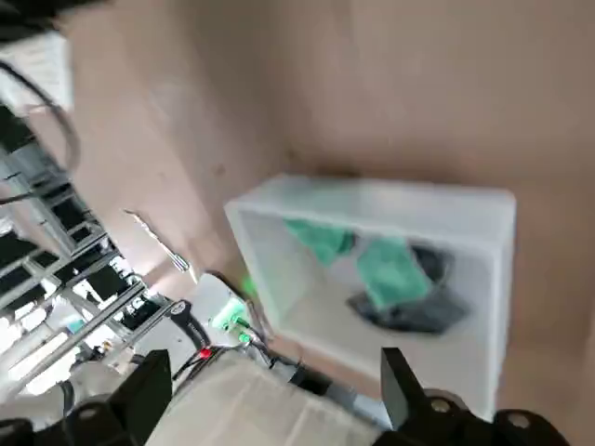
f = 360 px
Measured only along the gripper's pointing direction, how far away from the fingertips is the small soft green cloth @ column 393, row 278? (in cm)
In the gripper's forward direction, the gap from the tips to the small soft green cloth @ column 393, row 278 measures 26.6 centimetres.
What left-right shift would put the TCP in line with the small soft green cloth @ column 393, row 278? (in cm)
The side offset from the fingertips to the small soft green cloth @ column 393, row 278 works out to 11.9 centimetres to the right.
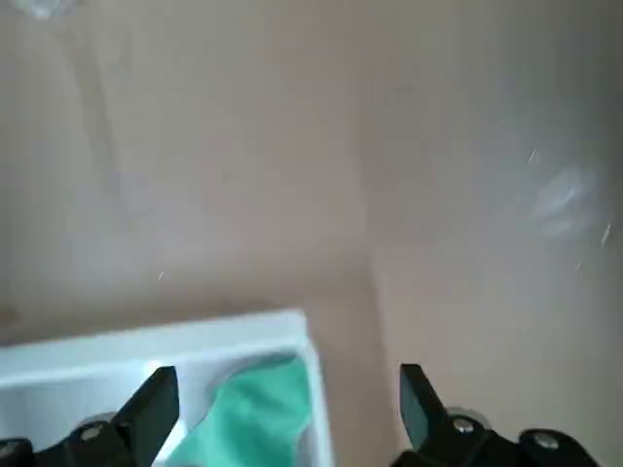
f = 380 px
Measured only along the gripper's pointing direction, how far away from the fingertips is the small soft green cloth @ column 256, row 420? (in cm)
In the gripper's forward direction, the gap from the tips to the small soft green cloth measures 15.1 centimetres.
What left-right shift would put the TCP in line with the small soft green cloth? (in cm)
The side offset from the fingertips to the small soft green cloth works out to 4.0 centimetres to the left.
